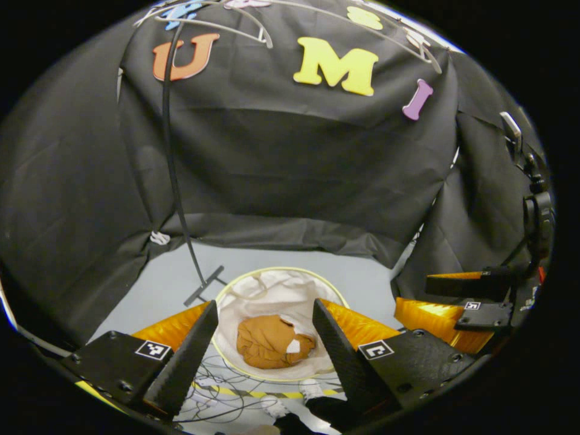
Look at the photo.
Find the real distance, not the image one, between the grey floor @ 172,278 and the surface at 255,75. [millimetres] About 1248 millimetres apart.
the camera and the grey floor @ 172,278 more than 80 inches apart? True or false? False
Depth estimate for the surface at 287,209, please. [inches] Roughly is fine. Somewhere near 41 inches.
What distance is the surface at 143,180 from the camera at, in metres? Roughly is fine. It's 0.78 metres away.
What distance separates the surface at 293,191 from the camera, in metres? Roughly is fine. The surface at 293,191 sits about 0.95 metres away.
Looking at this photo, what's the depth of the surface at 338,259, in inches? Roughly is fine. It's about 47 inches away.
